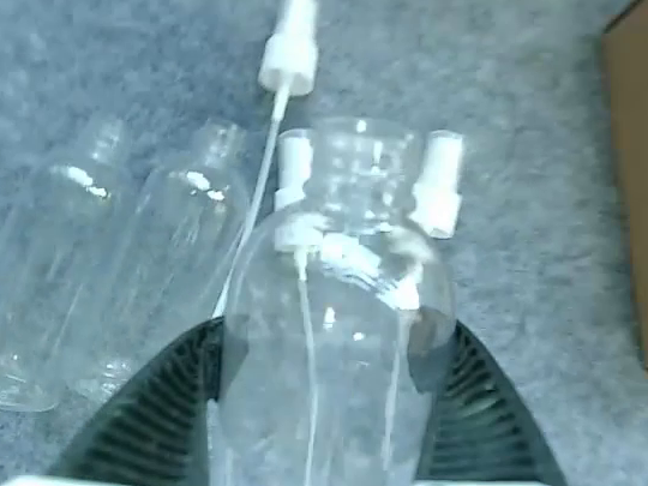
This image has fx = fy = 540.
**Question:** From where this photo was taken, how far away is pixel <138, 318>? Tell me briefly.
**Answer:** I'd estimate 223 millimeters.

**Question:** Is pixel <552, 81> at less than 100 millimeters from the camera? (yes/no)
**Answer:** no

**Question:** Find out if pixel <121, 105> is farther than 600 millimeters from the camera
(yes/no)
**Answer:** no

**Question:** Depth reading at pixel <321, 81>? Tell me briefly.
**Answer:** I'd say 237 millimeters.

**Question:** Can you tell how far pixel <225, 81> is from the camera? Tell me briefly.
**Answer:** 236 millimeters.

